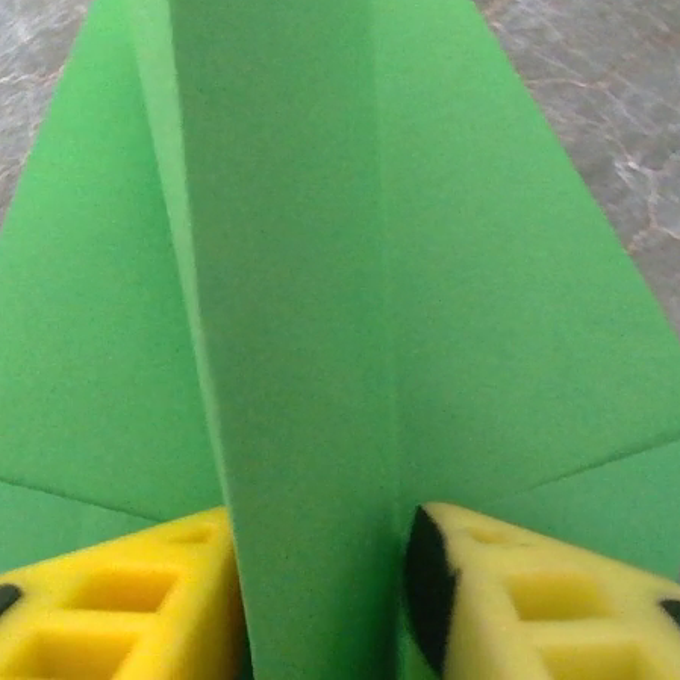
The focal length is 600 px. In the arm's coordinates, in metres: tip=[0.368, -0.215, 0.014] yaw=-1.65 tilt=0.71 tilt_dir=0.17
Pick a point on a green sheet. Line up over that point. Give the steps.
Green sheet: at (402, 290)
Going straight down, the gripper lands at: (330, 538)
Gap right in the picture ~ 0.013 m
Gap up in the picture ~ 0.039 m
Picture right, in the arm's axes = (cos(yaw), sin(yaw)) = (cos(-1.65), sin(-1.65)) = (-0.079, -0.997)
Picture up, in the arm's axes = (-sin(yaw), cos(yaw)) = (0.997, -0.079)
Move = gap right * picture right + gap up * picture up = 0.013 * (-0.079, -0.997) + 0.039 * (0.997, -0.079) = (0.038, -0.016) m
Goal = tip + move = (0.368, -0.215) + (0.038, -0.016) = (0.406, -0.231) m
Distance to move = sqrt(0.038**2 + (-0.016)**2) = 0.041 m
Lined up before moving (within 0.02 m)? 0.041 >= 0.02, so no
